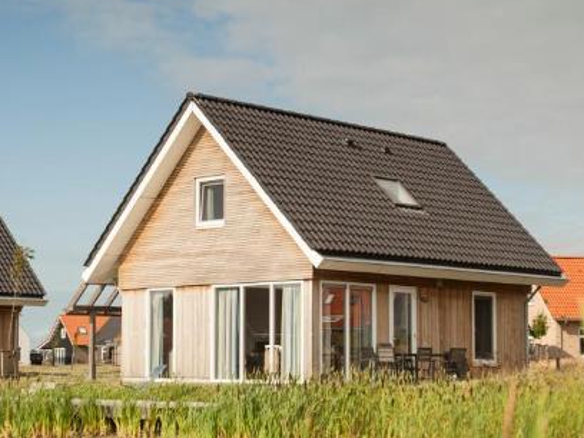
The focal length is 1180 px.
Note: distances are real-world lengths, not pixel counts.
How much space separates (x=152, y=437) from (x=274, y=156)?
7335mm

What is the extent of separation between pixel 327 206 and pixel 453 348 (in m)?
3.69

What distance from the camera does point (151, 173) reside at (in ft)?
73.3

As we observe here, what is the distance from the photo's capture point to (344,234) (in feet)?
68.1

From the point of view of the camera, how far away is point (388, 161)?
24951mm

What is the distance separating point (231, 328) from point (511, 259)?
6.08 metres

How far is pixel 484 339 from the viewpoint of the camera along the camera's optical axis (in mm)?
23557

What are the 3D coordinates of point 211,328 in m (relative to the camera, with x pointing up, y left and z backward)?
(-2.04, 1.51, -21.82)

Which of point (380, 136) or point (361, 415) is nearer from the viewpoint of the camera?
point (361, 415)

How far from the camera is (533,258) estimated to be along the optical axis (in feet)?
80.4

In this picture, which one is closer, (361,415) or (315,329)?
(361,415)

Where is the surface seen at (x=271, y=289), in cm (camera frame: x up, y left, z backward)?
(-126, 37, -2084)

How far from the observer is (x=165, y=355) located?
23.7 meters

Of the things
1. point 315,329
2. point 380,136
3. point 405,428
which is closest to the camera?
point 405,428

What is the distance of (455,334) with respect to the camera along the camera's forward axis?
22821 mm

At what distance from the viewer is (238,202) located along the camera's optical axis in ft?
71.3

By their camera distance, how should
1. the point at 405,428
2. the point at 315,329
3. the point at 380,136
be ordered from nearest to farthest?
the point at 405,428, the point at 315,329, the point at 380,136

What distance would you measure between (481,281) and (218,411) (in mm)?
10240

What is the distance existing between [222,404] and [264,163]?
7912 millimetres

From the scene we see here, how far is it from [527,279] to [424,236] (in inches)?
108

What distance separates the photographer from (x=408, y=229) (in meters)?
22.5

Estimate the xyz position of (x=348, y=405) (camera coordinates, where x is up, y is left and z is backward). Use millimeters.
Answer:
(-2224, -671, -13995)

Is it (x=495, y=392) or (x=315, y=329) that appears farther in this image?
(x=315, y=329)
